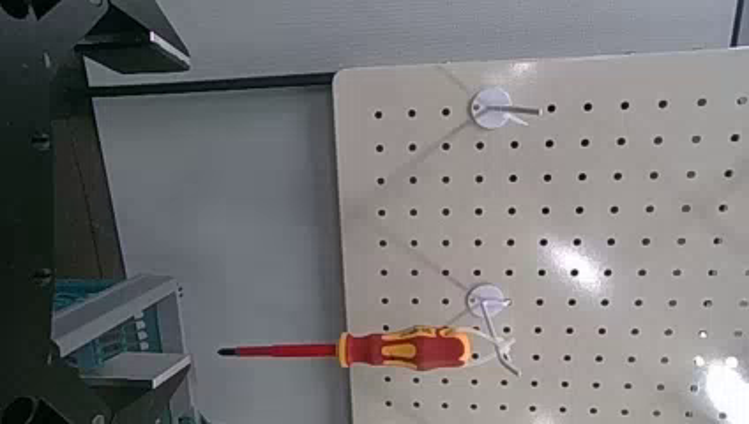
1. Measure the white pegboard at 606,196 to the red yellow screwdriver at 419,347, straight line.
Measured point to point, the white pegboard at 606,196 and the red yellow screwdriver at 419,347 are 205 millimetres apart.
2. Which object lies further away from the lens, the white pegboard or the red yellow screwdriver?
Given the white pegboard and the red yellow screwdriver, the farther one from the lens is the white pegboard.
